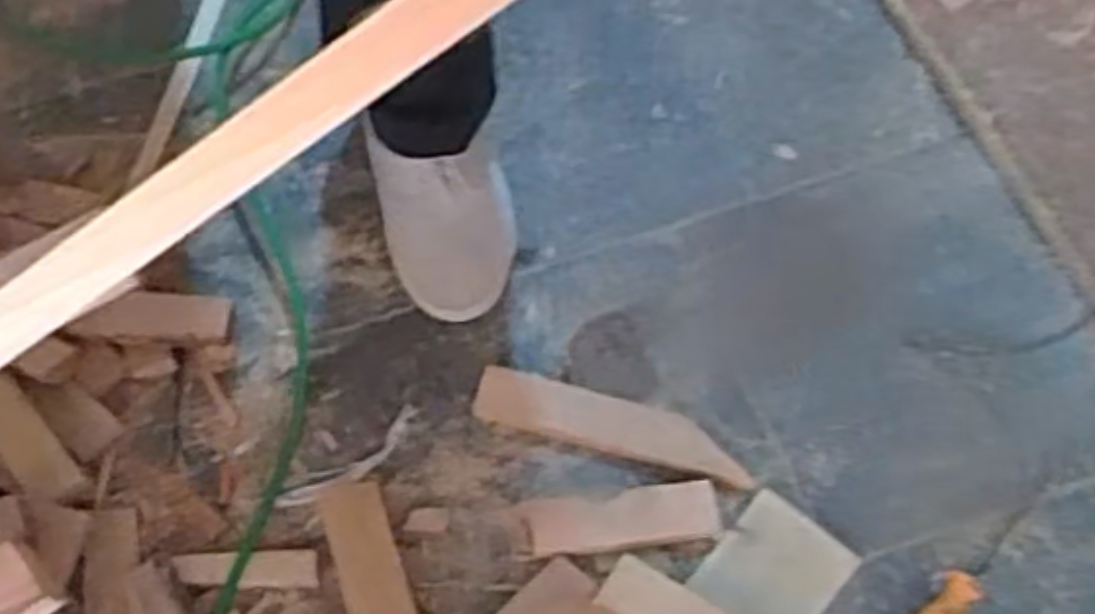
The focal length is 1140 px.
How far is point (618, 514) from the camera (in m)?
0.788
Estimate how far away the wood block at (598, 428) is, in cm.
84.1
